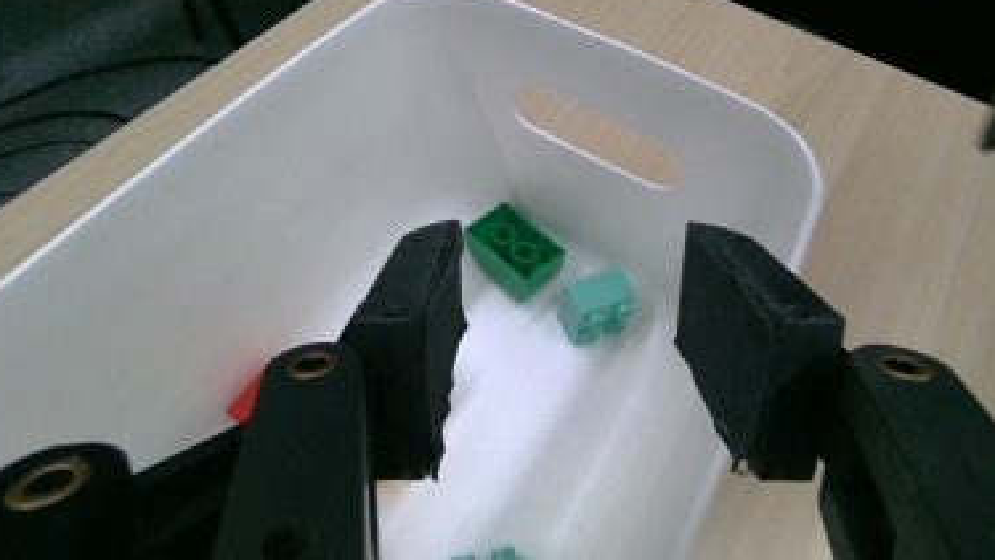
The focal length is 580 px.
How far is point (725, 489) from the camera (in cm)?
27.1
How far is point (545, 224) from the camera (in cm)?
32.6
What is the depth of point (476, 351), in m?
0.299
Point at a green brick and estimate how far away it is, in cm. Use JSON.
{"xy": [516, 250], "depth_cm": 30.7}
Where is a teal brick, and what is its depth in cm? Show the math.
Location: (595, 309)
Edges: (561, 320), (633, 291)
Size in pixels = sqrt((633 - 561)**2 + (320 - 291)**2) = 78 px
Actual size ~ 3.9 cm
Depth = focal length * actual size / size in pixels = 580 * 3.9 / 78 = 29.0 cm
